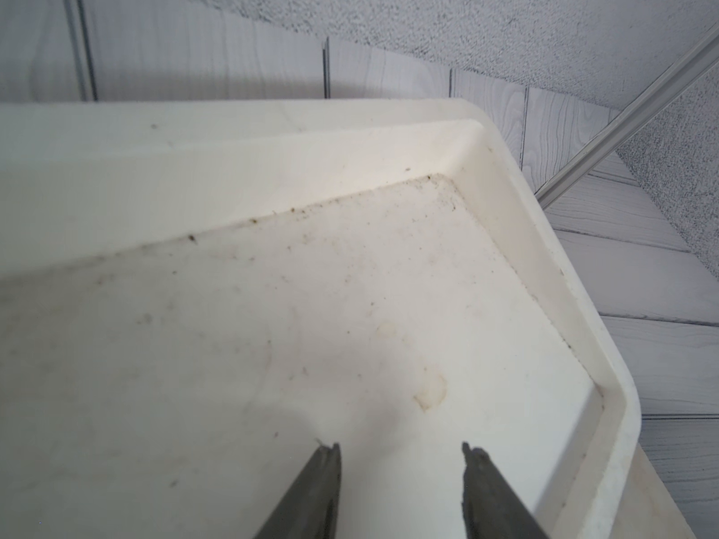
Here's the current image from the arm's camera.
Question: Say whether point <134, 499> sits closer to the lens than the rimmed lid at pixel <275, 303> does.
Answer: yep

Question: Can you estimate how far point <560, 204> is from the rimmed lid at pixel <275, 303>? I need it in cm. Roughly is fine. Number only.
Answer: 62

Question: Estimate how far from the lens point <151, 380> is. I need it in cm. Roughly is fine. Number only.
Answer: 10

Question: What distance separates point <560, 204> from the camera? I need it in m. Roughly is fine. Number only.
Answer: 0.56

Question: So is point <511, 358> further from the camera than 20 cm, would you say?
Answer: nope

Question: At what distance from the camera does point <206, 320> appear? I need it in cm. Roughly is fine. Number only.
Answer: 11

